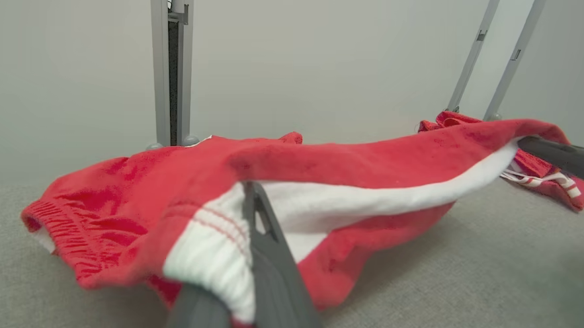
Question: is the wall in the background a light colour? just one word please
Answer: yes

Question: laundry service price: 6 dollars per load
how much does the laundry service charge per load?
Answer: 6 dollars

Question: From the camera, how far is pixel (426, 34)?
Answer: 99.8cm

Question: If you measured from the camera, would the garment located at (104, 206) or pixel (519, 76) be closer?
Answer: the garment located at (104, 206)

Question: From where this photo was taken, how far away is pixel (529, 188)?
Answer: 41.2cm

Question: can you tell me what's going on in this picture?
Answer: dark grippers are holding a red and white piece of clothing over a grey surface, with more red and white fabric lying by the pale wall behind it.

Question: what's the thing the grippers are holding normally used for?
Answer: wearing as clothing

